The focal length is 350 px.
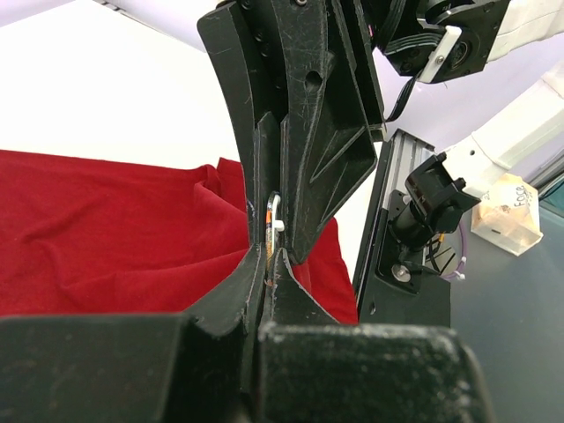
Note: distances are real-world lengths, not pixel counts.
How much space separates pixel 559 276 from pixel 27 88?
3.148ft

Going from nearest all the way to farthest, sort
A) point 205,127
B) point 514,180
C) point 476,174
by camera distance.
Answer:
1. point 476,174
2. point 205,127
3. point 514,180

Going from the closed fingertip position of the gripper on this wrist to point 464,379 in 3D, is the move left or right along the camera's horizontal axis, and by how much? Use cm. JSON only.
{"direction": "right", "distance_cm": 2.1}

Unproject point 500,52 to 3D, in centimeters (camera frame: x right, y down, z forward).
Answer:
(16.7, -12.4, 26.0)

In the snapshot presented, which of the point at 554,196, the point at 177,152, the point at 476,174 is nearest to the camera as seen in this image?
the point at 476,174

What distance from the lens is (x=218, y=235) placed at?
1.500 feet

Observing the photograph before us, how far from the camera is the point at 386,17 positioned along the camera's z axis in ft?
0.762

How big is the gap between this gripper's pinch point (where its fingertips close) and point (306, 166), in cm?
4.3

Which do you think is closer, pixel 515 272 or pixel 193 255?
pixel 193 255

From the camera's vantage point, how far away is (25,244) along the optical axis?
14.83 inches

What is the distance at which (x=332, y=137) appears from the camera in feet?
0.576

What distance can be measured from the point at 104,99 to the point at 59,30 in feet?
0.695

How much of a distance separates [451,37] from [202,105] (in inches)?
18.81

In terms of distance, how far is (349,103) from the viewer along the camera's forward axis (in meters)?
0.169

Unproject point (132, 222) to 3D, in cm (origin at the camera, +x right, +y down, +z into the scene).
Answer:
(-18.5, 0.9, 43.3)

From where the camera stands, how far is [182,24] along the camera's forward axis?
77.4cm

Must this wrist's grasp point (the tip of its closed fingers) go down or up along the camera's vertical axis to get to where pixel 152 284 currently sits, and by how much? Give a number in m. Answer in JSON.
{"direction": "down", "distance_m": 0.061}

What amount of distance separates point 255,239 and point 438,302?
438 millimetres

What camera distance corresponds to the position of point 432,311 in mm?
496

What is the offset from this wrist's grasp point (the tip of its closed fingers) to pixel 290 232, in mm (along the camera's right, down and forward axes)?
(10, -10, 6)

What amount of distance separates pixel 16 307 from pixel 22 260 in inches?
2.11

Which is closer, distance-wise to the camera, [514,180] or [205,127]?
[205,127]

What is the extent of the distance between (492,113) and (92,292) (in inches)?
29.75

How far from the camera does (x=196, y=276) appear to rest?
1.327ft

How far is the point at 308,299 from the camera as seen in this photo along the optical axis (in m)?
0.089

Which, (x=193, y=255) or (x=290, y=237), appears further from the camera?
(x=193, y=255)

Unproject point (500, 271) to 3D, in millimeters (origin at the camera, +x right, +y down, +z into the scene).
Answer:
(383, 98, 595)
